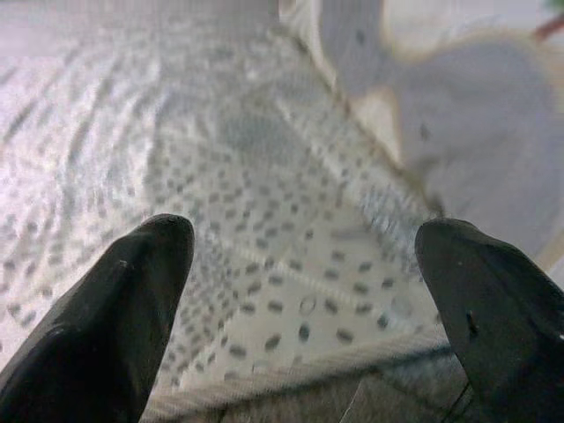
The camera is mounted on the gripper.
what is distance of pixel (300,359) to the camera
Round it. About 6 inches from the camera.
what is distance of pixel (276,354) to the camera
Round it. About 7 inches from the camera.
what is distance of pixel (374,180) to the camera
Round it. About 11 inches from the camera.
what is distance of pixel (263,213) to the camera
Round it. About 10 inches from the camera.
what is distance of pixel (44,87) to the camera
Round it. About 18 inches from the camera.
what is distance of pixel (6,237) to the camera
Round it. About 9 inches from the camera.
